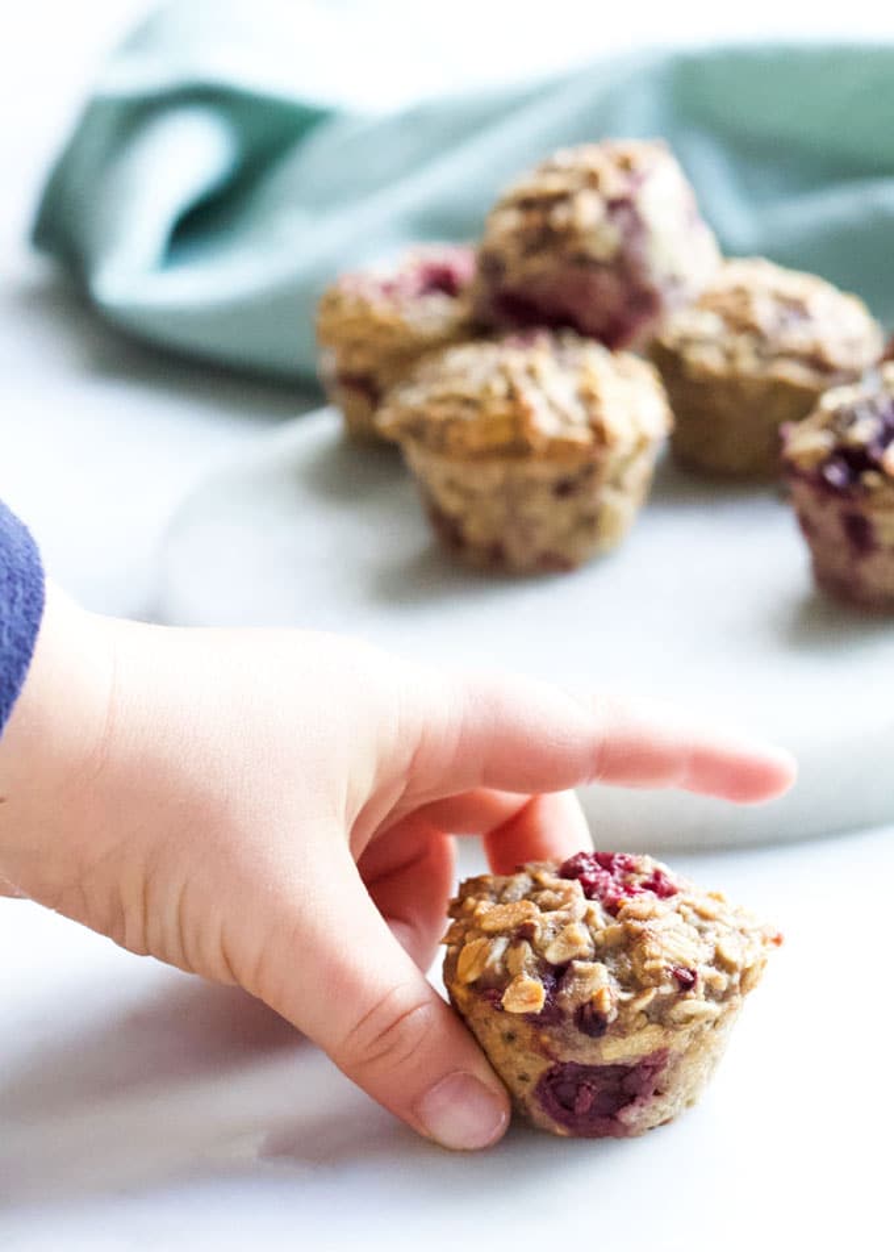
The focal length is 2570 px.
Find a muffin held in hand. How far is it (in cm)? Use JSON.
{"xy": [600, 987], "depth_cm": 33.5}
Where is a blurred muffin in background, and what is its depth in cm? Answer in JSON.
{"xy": [529, 446], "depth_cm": 48.5}
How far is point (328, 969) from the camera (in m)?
0.344
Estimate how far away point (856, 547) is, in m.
0.471
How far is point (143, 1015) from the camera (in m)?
0.377
